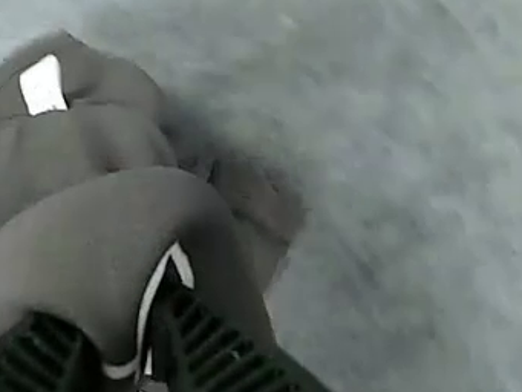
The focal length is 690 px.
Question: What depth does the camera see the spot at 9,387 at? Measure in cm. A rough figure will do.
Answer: 9 cm.

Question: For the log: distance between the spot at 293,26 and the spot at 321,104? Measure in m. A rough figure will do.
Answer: 0.04 m.

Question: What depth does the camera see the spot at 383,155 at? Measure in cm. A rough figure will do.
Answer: 33 cm.

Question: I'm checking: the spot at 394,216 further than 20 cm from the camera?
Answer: Yes.

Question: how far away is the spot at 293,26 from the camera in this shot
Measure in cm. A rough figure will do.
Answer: 34 cm.

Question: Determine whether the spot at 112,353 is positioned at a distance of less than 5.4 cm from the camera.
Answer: No.

